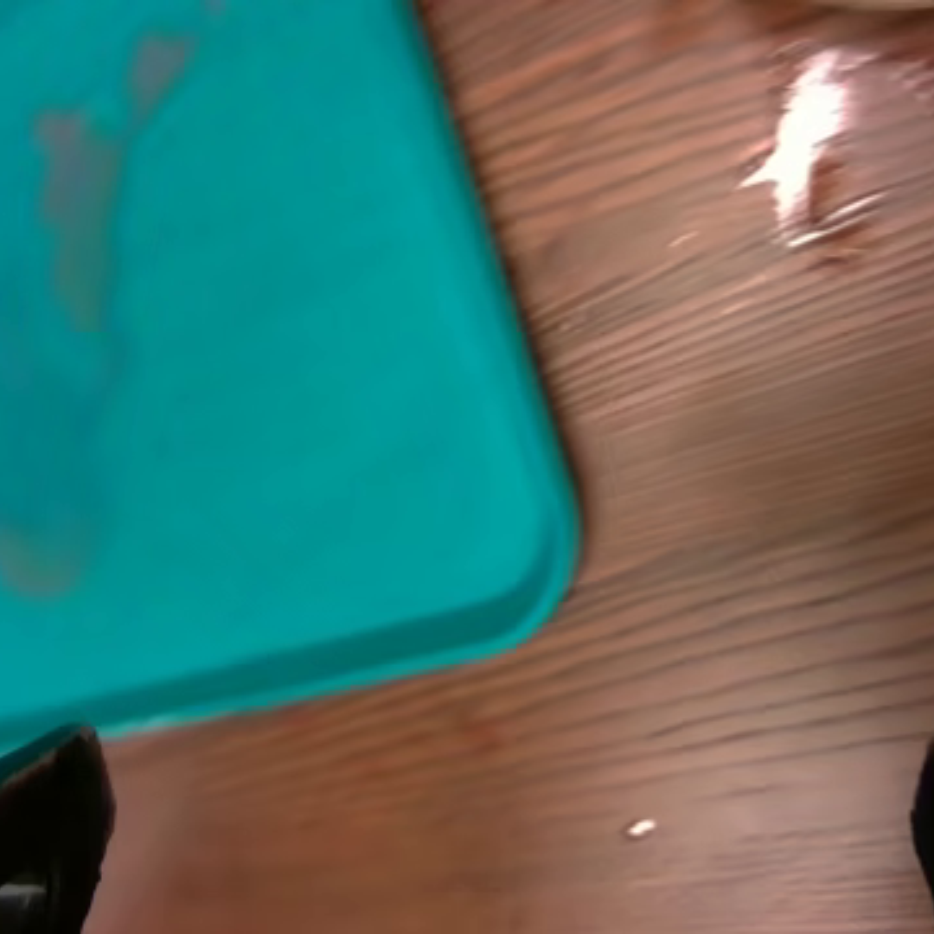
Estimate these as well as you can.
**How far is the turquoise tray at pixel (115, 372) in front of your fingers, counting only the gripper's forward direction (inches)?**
9.8in.

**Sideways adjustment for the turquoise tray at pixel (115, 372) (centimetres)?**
16.0cm left.

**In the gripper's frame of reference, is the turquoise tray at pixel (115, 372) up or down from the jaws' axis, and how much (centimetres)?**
3.5cm down.

